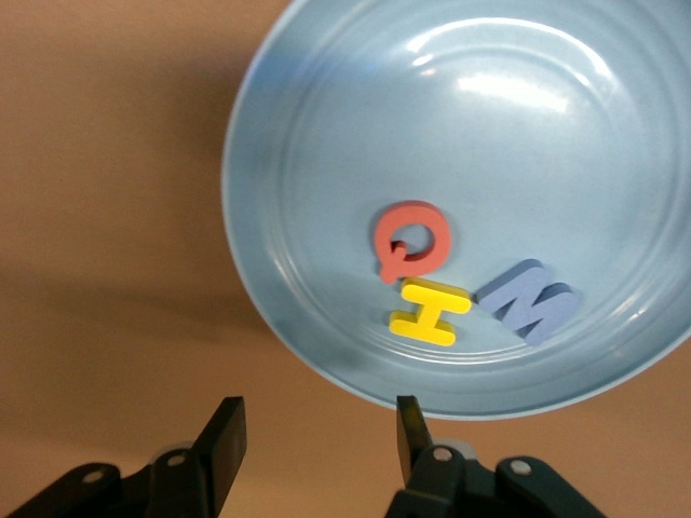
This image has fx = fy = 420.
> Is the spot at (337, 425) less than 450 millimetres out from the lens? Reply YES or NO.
YES
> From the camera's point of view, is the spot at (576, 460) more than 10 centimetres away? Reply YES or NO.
YES
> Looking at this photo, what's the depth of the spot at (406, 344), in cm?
20.2 centimetres.
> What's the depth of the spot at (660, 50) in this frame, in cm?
14.2 centimetres or so.
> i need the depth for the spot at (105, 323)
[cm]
Roughly 22.3 centimetres from the viewpoint.
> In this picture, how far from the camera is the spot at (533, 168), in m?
That's 0.166 metres.
